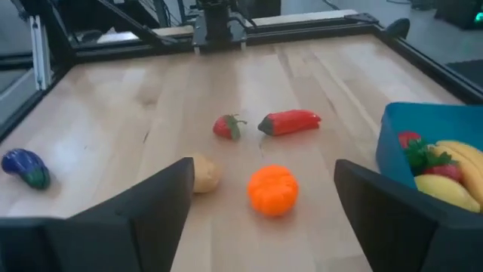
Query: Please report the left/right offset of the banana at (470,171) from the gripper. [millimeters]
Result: Right: 220 millimeters.
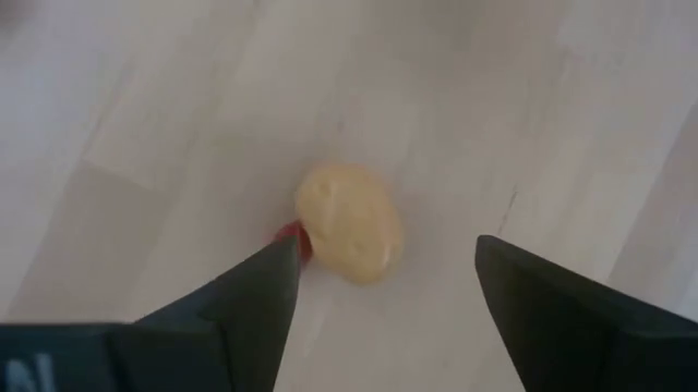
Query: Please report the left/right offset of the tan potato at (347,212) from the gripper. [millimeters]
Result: Left: 11 millimeters.
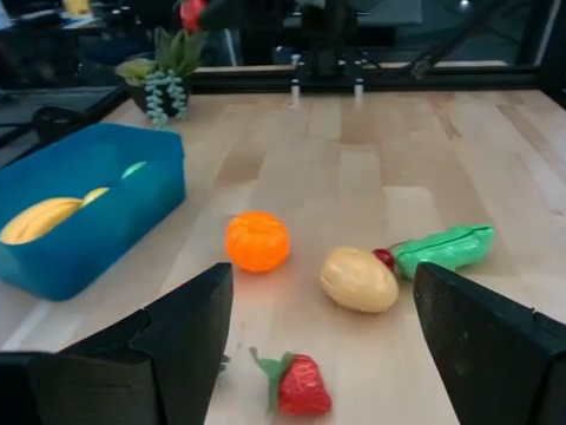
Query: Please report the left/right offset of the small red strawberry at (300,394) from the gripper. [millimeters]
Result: Left: 4 millimeters.
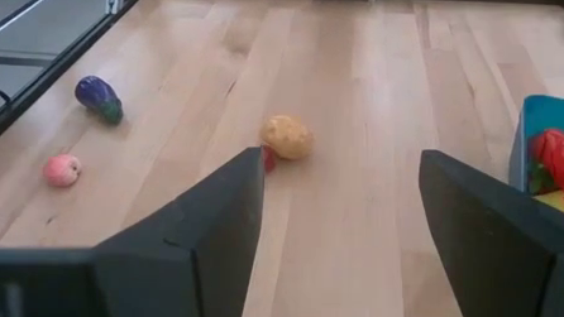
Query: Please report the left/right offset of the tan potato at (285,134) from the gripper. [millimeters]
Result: Left: 25 millimeters.
